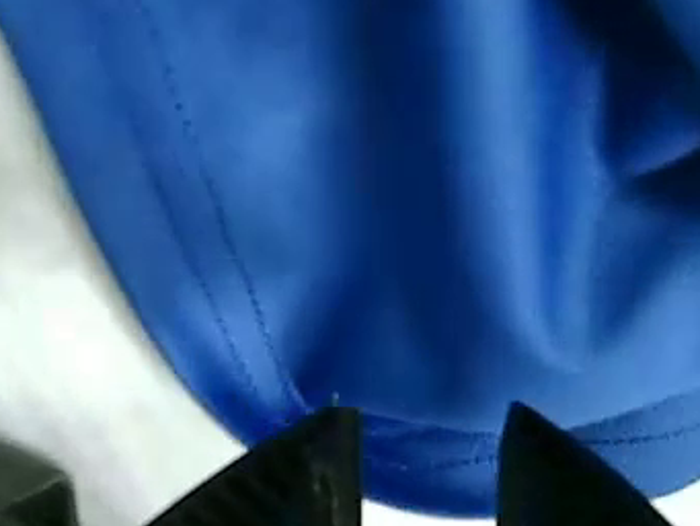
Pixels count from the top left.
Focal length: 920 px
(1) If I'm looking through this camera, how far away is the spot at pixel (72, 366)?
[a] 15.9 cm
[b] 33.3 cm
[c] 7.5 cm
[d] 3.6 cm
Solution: a
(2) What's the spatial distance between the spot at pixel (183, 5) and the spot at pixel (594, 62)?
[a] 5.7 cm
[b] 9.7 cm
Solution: a
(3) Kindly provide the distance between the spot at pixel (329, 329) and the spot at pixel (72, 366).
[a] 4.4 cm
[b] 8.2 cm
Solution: a
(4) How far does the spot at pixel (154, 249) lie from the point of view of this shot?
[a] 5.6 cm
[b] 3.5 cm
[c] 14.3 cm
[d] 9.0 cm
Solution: c
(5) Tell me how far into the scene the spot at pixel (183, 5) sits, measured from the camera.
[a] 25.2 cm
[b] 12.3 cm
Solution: b
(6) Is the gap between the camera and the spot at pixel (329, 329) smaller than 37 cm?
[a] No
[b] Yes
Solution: b
